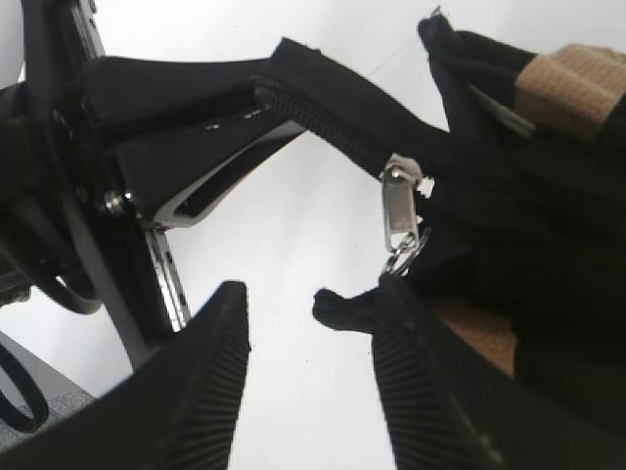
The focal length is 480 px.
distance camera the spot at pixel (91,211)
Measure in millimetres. 146
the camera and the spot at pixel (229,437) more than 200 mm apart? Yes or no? No
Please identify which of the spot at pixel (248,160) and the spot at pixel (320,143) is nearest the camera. spot at pixel (248,160)
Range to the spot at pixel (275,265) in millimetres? 383
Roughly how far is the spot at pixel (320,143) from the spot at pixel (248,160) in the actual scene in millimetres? 209
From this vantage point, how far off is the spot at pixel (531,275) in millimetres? 131
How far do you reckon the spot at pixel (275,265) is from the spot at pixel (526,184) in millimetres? 271
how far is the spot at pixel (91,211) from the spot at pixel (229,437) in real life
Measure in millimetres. 83
